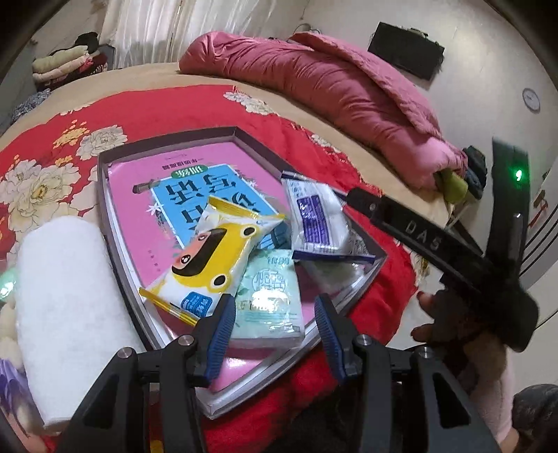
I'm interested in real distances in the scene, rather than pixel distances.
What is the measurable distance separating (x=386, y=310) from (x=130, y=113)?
23.34 inches

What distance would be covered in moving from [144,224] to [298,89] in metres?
0.760

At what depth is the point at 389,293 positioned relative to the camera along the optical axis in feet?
0.725

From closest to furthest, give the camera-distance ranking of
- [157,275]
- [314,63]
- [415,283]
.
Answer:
1. [157,275]
2. [415,283]
3. [314,63]

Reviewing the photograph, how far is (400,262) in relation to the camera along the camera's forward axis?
26.4 centimetres

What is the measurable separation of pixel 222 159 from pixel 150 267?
19.3cm

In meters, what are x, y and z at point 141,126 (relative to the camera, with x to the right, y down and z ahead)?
(-0.266, -0.231, 0.313)

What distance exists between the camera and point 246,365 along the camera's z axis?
13.3 cm

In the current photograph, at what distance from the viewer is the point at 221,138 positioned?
31.1 cm

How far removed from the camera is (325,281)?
7.10 inches

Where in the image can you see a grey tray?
(105, 195)

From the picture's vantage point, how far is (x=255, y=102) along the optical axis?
51.3 cm

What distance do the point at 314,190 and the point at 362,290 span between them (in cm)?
10.3

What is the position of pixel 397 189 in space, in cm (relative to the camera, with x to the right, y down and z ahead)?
(27.9, -12.5, 42.7)

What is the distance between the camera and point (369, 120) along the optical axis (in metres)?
0.490

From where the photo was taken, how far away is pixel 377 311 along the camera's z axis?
0.198 metres

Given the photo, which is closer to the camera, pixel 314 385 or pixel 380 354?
pixel 380 354

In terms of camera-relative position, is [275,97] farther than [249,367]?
Yes
